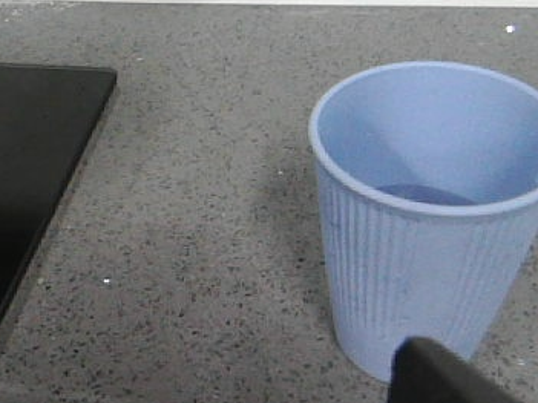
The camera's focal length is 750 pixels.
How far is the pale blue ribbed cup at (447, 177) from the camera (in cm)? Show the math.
Actual size: about 11.0 cm
Opposite edges: (434, 62), (469, 355)
Size in pixels = sqrt((469 - 434)^2 + (355 - 62)^2) = 295 px
Depth = focal length * actual size / size in pixels = 750 * 11.0 / 295 = 28.0 cm
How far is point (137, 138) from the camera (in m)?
0.433
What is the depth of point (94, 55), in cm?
50.0
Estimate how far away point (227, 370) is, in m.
0.308
